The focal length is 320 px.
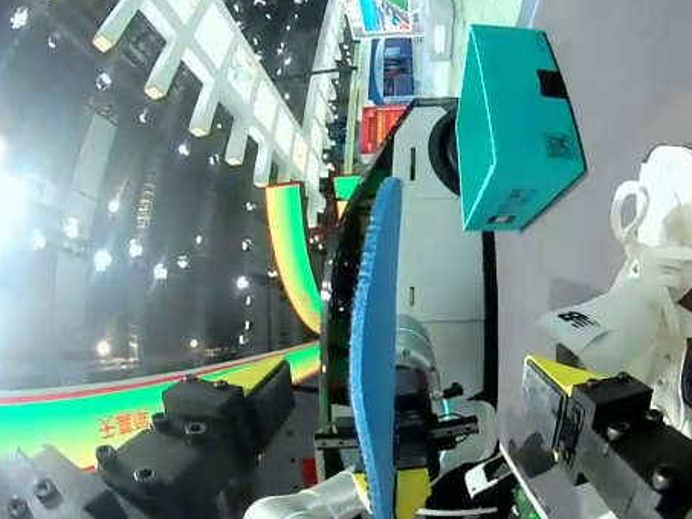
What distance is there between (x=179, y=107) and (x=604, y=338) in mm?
6745

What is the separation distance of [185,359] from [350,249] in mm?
4493

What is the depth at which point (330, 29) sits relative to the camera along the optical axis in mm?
7164

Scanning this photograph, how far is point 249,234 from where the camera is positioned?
7.091 meters

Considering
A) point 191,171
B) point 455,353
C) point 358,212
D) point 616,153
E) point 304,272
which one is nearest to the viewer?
point 616,153

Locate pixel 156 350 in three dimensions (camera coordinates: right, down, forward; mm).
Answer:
(-3422, 1590, 4890)

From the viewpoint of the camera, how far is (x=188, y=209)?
5605 mm

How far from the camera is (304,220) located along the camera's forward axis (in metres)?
6.803

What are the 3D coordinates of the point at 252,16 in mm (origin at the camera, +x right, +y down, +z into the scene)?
(-2568, -5756, 5998)

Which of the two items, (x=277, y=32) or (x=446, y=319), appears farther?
(x=277, y=32)

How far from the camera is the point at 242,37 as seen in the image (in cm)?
576.0

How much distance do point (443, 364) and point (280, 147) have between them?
253.04 inches

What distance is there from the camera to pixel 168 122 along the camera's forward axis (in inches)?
197.59

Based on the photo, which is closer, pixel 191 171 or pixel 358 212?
pixel 358 212

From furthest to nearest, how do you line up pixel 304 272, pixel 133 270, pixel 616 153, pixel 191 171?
pixel 304 272
pixel 191 171
pixel 133 270
pixel 616 153

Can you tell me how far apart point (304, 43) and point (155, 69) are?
437.7cm

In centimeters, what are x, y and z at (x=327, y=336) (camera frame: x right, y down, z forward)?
(-16.4, 63.9, 265.4)

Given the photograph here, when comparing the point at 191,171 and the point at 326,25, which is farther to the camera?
the point at 326,25

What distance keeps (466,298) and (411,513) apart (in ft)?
8.244

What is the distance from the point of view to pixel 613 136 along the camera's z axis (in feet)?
0.874

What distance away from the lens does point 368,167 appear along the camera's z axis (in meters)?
2.815

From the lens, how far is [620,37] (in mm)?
195

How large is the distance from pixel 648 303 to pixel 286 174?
7637mm
